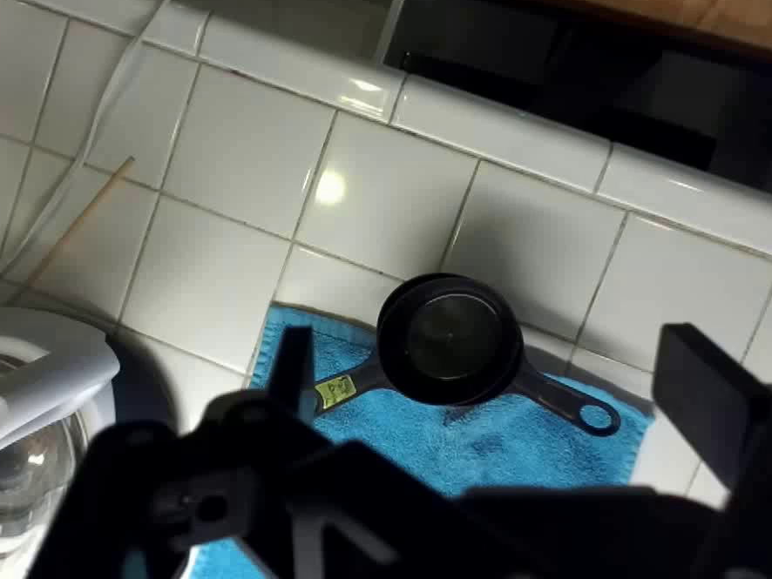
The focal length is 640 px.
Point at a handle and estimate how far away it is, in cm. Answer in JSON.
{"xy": [561, 399], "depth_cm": 43.2}
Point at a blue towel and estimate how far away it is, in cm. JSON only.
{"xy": [499, 442], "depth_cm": 46.9}
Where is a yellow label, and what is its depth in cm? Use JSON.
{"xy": [337, 390], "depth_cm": 44.2}
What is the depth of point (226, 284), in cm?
49.6
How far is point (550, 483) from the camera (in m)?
0.466
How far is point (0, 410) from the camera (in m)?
0.336
